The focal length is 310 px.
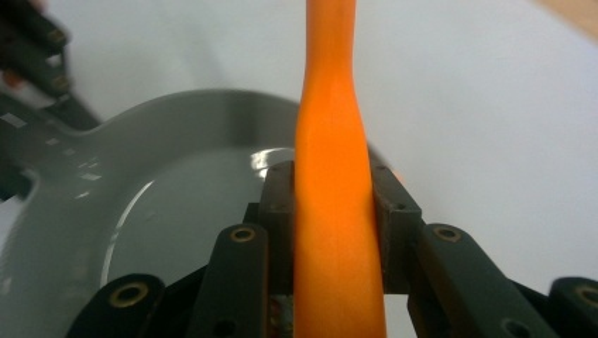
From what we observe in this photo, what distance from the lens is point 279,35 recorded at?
0.823 feet

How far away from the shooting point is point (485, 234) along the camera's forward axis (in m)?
0.175

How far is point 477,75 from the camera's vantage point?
23.4 centimetres

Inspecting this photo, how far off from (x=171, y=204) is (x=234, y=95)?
3.03 inches

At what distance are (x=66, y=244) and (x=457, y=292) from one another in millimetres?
194

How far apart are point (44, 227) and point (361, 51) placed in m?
0.242

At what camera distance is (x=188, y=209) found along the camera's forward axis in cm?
17.9

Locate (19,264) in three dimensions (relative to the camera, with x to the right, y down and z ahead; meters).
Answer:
(-0.149, 0.051, 0.162)

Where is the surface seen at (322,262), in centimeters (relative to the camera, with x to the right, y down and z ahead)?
(0.6, 2.4, 7.7)

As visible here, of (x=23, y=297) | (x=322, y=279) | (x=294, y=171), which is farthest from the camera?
(x=23, y=297)

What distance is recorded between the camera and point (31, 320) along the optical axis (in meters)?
0.150

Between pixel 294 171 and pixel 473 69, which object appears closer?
pixel 294 171

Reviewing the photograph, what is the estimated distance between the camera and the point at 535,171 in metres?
0.195

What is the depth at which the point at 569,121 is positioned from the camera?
0.706 ft

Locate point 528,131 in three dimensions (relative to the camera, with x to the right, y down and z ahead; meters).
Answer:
(0.159, -0.026, 0.210)

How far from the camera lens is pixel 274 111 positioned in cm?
20.5

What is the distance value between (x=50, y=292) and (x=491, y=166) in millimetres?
262

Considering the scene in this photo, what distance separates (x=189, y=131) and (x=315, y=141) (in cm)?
13.0

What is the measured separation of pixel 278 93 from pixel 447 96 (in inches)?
4.86

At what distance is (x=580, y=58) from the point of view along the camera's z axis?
0.811 feet

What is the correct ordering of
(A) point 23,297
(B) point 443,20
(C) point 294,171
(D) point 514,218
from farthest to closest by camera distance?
1. (B) point 443,20
2. (D) point 514,218
3. (A) point 23,297
4. (C) point 294,171

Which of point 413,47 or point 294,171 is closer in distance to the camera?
point 294,171

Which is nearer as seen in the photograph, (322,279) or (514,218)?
(322,279)
